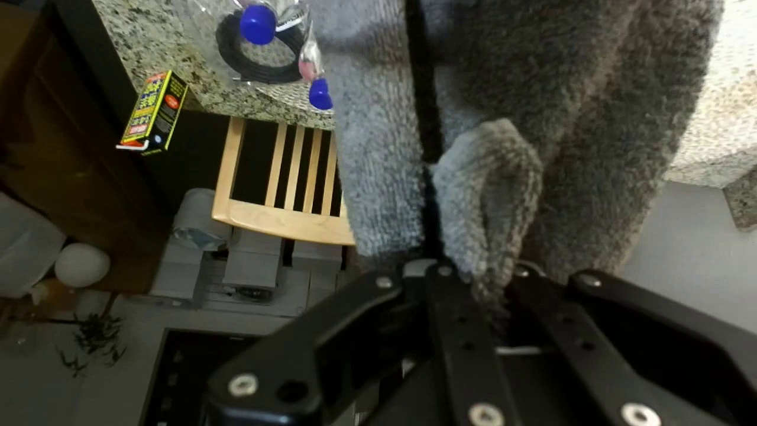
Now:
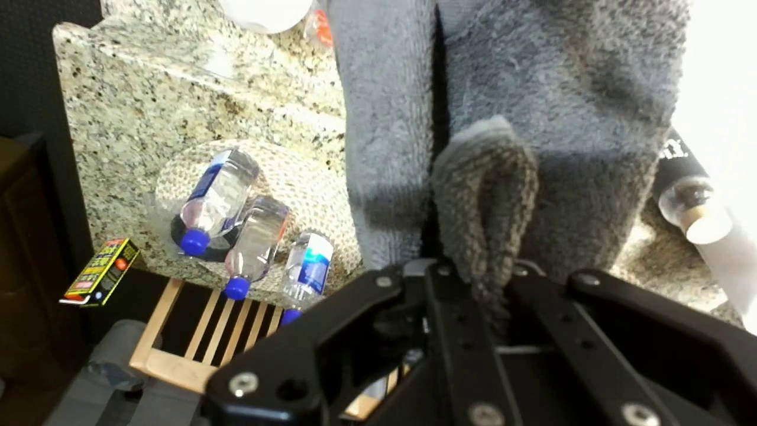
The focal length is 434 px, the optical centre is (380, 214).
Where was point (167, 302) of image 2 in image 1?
[233, 151]
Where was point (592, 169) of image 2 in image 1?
moved
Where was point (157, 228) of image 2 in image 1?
[200, 50]
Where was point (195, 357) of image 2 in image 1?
[276, 204]
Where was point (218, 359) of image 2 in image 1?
[299, 204]
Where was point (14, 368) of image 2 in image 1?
[111, 242]
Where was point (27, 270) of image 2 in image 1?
[88, 149]
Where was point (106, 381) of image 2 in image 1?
[193, 244]
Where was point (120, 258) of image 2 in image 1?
[169, 94]
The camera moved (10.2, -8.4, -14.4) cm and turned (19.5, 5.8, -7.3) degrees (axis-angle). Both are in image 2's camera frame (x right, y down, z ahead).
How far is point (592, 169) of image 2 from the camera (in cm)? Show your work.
Same point in image 1: it moved, so can't triangulate
Depth by eye: about 14.5 cm
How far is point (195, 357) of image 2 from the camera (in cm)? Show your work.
Same point in image 1: (276, 204)
Lens distortion: small
With the camera's turn undone = (276, 204) rotated by (-19.5, -5.8, 7.3) degrees = (214, 341)
Disparity in x = 214 - 195 = 19 px
Pixels from centre = 214 - 380 = -166 px
Depth = (focal length * move right - pixels from centre * move ahead) / disparity = (434 * 10.2 - (-166) * (-14.4)) / 19 = (4426.8 - 2390.4) / 19 = 2036.4 / 19 = 107.2 cm
